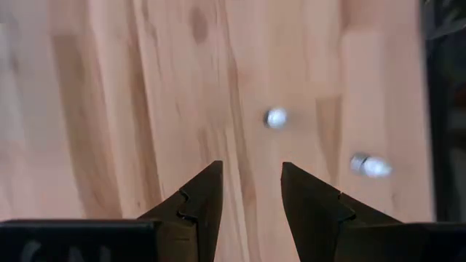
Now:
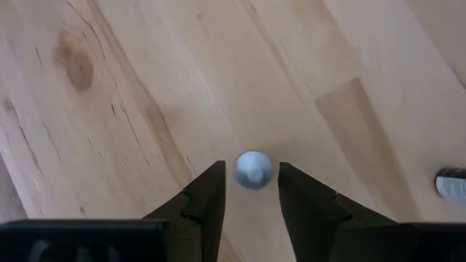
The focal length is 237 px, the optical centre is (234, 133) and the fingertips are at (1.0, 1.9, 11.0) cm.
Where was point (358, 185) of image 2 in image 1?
[320, 151]
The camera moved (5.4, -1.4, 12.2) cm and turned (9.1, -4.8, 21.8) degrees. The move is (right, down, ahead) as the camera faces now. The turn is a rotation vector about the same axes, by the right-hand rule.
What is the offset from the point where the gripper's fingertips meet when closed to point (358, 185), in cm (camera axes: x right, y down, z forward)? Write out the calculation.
In image 1: (320, 151)
Lens distortion: small, but the point shifts too little to triangulate reliably
Depth ≈ 14.0 cm
Right of the camera = (x - centre x) * depth / focal length = (358 - 234) * 14.0 / 237 = 7.3 cm
Down from the camera = (y - centre y) * depth / focal length = (185 - 133) * 14.0 / 237 = 3.1 cm
From the fingertips = (right, down, depth) - fingertips = (7.3, 3.1, 14.0) - (1.0, 1.9, 11.0) = (6.3, 1.2, 3.0) cm
Between the fingers? no
